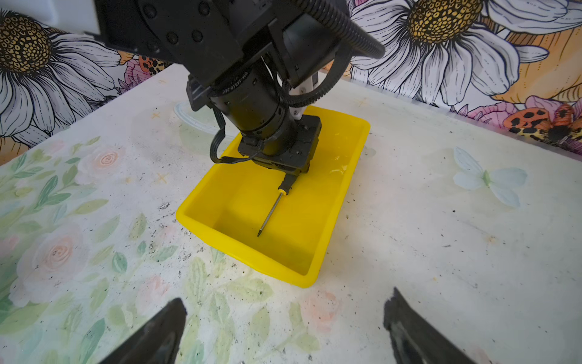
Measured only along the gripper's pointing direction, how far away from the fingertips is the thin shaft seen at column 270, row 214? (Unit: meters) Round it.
0.20 m
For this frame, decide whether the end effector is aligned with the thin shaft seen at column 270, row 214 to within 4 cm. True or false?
false
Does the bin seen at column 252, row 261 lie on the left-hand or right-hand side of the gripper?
left
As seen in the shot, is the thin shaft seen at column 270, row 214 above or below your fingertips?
above
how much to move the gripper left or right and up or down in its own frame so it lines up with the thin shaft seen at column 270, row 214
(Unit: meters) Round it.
0.02 m to the left, 0.08 m down
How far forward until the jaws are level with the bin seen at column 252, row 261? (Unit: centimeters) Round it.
10 cm
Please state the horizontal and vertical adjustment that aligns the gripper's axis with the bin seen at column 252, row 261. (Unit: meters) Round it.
0.03 m to the left, 0.07 m down
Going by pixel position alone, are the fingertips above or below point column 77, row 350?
above
